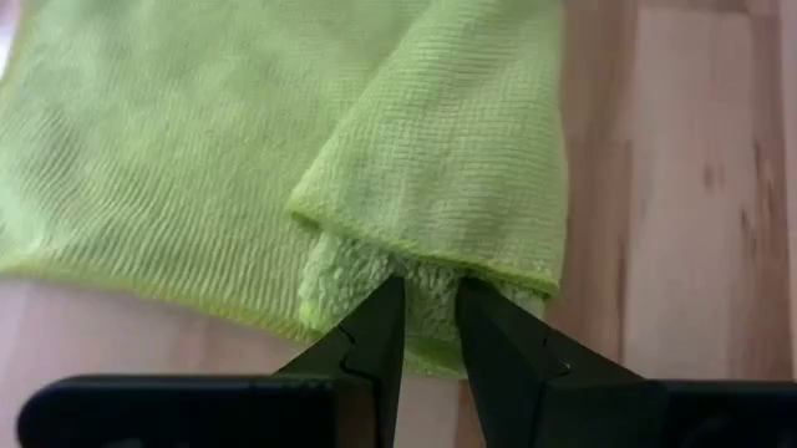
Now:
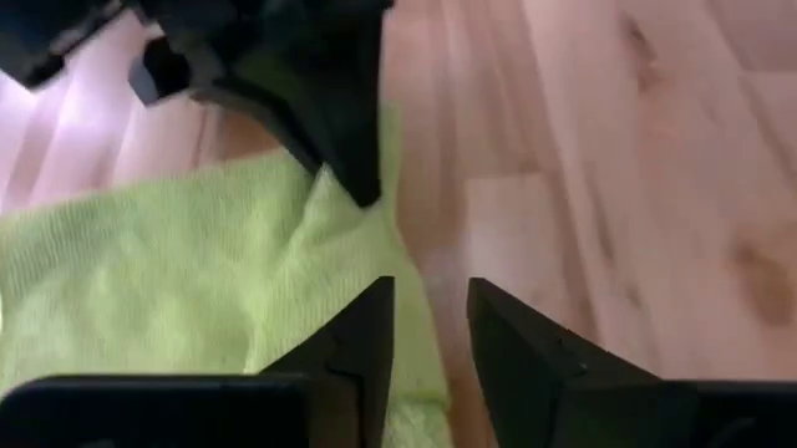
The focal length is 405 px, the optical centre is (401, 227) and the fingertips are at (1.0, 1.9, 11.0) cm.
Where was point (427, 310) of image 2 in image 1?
[564, 162]
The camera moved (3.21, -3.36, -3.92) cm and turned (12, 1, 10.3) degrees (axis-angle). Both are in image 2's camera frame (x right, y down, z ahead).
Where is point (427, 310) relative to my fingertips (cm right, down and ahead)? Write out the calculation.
Same point in image 1: (564, 162)
Lens distortion: small
Corrected for the turn = (564, 162) rotated by (-12, -1, -10.3) degrees = (547, 220)
Parallax in x = 547 - 427 = 120 px
Pixels from centre = 547 - 401 = 146 px
Depth = (focal length × move right - pixels from centre × move ahead) / parallax = (405 × 3.21 - 146 × (-3.92)) / 120 = (1300.05 - (-572.32)) / 120 = 1872.37 / 120 = 15.6 cm
Right of the camera = (x - centre x) × depth / focal length = (427 - 401) × 15.6 / 405 = 1.0 cm
Down from the camera = (y - centre y) × depth / focal length = (310 - 227) × 15.6 / 405 = 3.2 cm
Offset = (right, down, depth) - fingertips = (1.0, 3.2, 15.6) - (1.0, 1.9, 11.0) = (0.0, 1.3, 4.6) cm
Between the fingers? no
